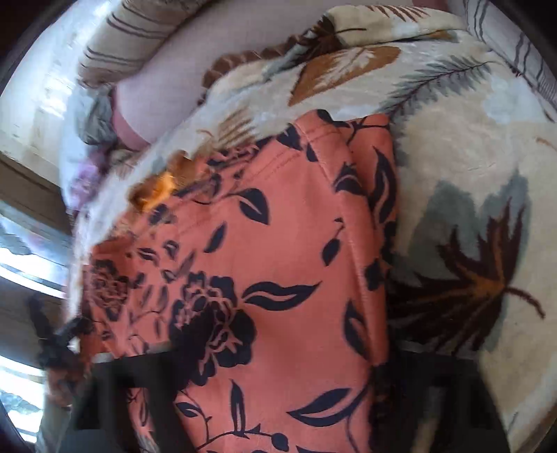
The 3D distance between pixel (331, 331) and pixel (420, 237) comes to 7.1 cm.
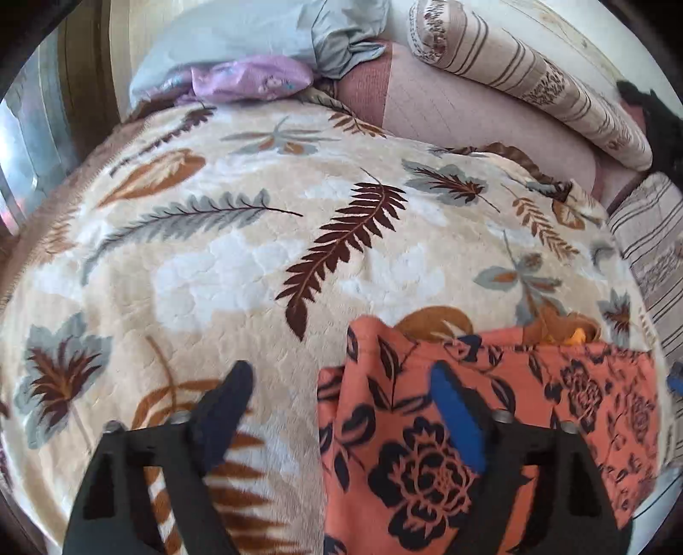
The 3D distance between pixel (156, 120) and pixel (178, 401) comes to 52.6 cm.
